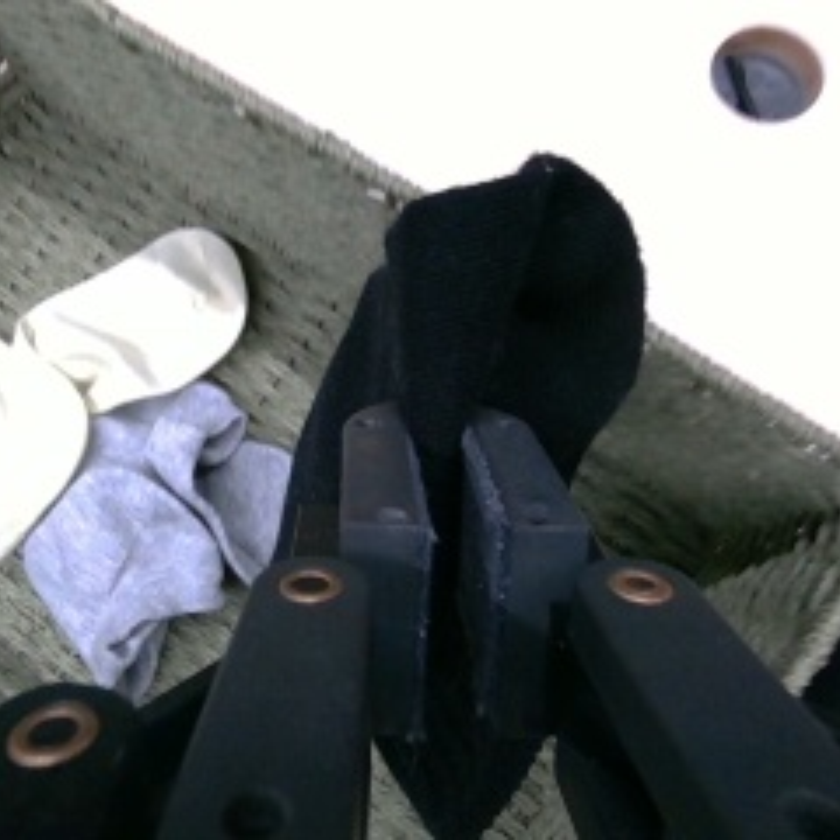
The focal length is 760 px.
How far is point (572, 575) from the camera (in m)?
0.077
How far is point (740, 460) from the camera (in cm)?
23.3
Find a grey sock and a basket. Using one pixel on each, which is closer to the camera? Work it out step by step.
Grey sock: pixel (166, 516), depth: about 28.7 cm
Basket: pixel (22, 134), depth: about 36.3 cm
Depths: 28.7 < 36.3
Closer to the camera: grey sock
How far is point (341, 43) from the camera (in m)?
0.362
